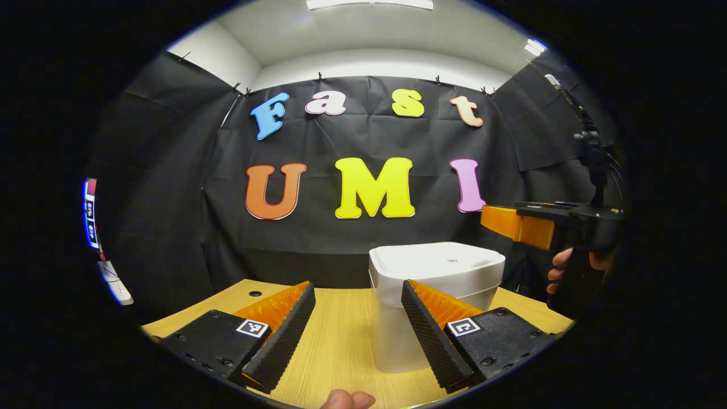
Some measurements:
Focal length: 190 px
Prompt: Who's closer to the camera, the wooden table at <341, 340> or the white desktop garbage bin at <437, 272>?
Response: the white desktop garbage bin

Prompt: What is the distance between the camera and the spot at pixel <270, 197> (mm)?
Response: 738 millimetres

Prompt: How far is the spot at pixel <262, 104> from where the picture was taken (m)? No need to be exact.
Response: 0.80 metres

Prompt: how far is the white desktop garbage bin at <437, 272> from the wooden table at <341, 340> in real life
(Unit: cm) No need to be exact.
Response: 35 centimetres

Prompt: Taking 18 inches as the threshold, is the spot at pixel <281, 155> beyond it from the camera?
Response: yes

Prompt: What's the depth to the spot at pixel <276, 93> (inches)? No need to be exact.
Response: 32 inches

